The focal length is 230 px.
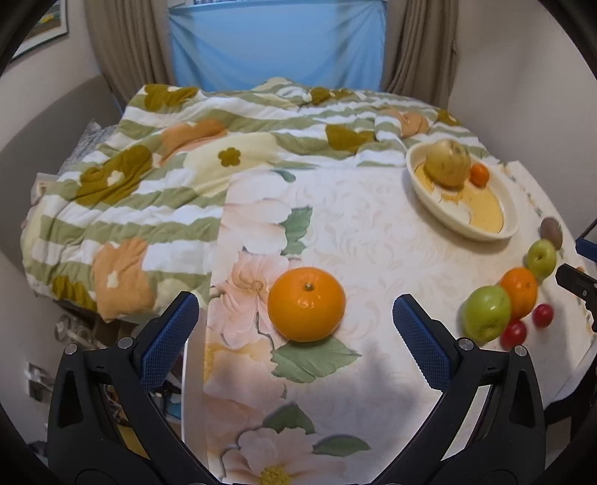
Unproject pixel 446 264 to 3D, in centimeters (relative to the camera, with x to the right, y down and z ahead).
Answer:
(16.3, 4.0, 21.2)

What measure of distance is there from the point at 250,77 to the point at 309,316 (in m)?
1.47

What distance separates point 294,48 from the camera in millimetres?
1075

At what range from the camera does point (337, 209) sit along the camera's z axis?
265mm

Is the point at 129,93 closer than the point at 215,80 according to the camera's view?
Yes

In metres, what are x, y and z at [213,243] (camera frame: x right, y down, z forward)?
(-0.172, 0.031, 0.454)

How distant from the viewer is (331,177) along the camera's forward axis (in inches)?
11.98

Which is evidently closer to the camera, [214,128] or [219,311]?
[219,311]

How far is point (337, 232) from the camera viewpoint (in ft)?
0.80

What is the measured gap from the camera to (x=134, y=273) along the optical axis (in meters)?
0.43

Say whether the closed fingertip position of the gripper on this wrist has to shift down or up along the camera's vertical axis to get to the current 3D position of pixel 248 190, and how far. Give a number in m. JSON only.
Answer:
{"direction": "up", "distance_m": 0.083}

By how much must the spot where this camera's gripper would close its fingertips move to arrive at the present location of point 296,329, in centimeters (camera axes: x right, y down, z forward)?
(0.0, 3.5, 1.8)

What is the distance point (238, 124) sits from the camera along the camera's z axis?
29.62 inches

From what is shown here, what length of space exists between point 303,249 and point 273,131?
60.6cm

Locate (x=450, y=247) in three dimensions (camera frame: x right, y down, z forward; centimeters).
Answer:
(17.9, 2.3, 22.5)

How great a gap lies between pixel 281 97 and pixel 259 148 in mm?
443

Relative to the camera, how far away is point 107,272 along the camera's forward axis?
41.7 centimetres

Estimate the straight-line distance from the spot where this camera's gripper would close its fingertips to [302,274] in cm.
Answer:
3.4

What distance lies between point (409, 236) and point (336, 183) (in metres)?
0.12

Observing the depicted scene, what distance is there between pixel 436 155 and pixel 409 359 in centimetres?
25.9

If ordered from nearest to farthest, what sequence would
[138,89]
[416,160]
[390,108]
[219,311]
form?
[219,311]
[416,160]
[390,108]
[138,89]

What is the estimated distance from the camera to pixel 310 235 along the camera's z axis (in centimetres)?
24.2

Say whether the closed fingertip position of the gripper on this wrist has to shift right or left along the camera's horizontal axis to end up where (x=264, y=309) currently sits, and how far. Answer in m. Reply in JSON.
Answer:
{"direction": "left", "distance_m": 0.029}

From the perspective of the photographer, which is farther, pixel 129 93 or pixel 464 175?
pixel 129 93

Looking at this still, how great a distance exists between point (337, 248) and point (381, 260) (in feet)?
0.15

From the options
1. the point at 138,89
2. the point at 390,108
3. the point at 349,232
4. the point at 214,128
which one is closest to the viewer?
the point at 349,232

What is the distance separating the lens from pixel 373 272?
0.21 metres
